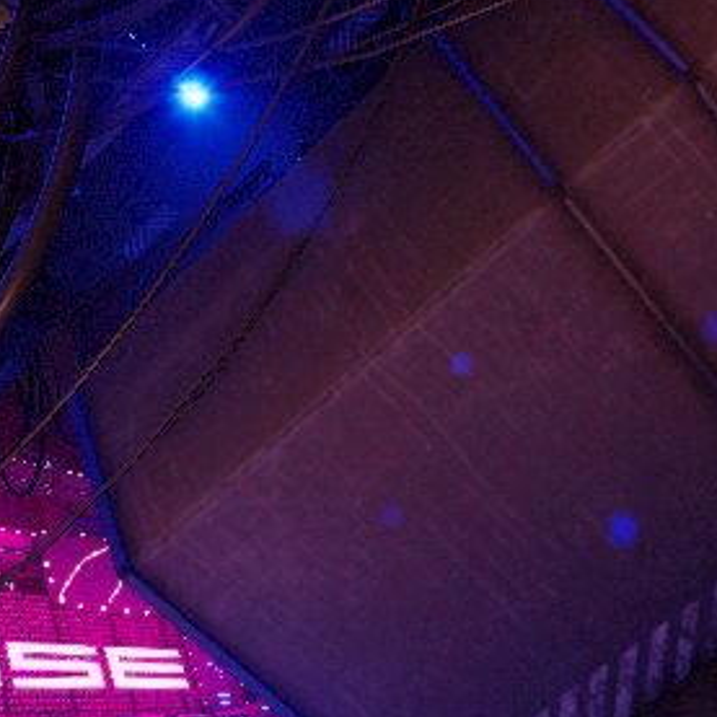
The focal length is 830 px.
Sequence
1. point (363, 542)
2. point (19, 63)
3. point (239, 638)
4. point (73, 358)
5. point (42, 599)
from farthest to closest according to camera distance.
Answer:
point (73, 358), point (42, 599), point (239, 638), point (363, 542), point (19, 63)

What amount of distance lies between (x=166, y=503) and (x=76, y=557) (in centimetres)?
3609

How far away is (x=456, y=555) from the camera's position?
8293 mm

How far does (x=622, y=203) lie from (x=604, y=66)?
1.28 metres

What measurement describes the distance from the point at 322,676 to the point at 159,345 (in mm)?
4077

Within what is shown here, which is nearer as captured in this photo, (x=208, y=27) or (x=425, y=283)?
(x=425, y=283)

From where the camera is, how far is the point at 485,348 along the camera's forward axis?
770 centimetres

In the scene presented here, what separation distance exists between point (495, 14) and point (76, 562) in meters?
38.9

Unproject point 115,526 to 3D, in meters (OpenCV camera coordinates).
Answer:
(-2.43, 1.81, 9.24)

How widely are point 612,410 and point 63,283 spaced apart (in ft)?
39.0

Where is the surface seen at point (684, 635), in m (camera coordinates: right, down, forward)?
(3.45, 2.95, 8.08)

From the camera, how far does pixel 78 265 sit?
54.0 feet

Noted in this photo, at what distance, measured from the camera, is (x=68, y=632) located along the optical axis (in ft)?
127

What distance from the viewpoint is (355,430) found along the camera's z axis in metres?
8.14

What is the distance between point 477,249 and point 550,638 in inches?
162

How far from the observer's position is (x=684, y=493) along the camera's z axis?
768 cm

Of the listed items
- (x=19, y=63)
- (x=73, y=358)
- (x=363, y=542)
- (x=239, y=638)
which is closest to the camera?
(x=19, y=63)

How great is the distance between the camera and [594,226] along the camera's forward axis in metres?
7.24

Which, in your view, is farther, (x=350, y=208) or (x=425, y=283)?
(x=350, y=208)

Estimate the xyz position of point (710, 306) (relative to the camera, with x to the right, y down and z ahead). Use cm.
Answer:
(324, -48, 720)

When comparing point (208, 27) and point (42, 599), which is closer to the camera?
point (208, 27)

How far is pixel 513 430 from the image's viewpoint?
25.7 ft

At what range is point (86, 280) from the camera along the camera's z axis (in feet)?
54.9
